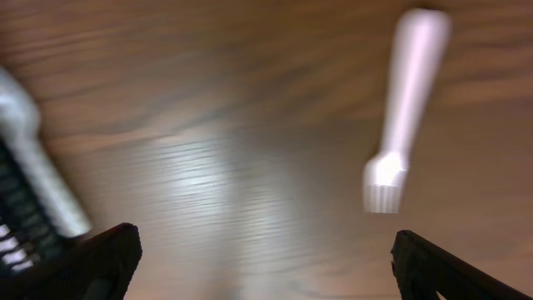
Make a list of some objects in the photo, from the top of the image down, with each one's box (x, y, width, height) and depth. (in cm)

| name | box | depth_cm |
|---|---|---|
| white plastic fork | [363, 8, 88, 205] | 18.2 |
| white plastic fork | [0, 68, 91, 170] | 20.8 |

